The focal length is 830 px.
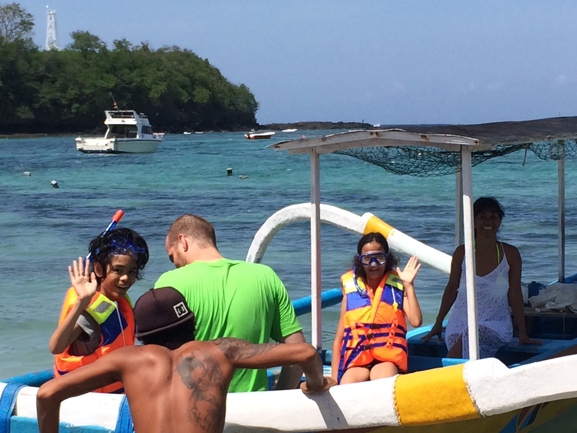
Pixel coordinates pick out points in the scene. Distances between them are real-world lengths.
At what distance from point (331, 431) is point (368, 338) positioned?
2.36ft

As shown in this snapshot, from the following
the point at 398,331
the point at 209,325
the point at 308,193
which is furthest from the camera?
the point at 308,193

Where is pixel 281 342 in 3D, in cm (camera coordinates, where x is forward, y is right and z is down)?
(400, -3, 61)

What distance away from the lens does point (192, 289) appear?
3660mm

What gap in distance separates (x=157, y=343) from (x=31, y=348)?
6.27 metres

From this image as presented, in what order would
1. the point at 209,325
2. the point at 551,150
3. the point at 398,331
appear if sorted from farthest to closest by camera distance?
the point at 551,150
the point at 398,331
the point at 209,325

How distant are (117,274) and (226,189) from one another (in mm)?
27753

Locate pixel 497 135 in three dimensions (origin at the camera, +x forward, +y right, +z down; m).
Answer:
(4.47, 1.13, -0.44)

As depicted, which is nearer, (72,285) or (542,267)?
(72,285)

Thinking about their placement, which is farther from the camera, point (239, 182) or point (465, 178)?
point (239, 182)

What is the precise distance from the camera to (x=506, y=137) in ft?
14.3

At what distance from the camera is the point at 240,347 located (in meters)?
3.02

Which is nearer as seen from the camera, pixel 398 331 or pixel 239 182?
pixel 398 331

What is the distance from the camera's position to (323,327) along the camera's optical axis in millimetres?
9297

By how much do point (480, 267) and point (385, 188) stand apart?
2489cm

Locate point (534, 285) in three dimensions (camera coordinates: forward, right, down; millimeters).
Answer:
(6707, 1990, 559)

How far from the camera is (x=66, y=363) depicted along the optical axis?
4.15 m

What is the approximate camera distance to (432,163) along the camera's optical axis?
506cm

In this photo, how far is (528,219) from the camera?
62.8 feet

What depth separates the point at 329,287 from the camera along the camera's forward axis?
11.4 m

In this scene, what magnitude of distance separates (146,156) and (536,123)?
53616 millimetres

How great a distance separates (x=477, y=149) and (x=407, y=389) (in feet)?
4.19

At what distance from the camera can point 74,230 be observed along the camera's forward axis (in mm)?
18859
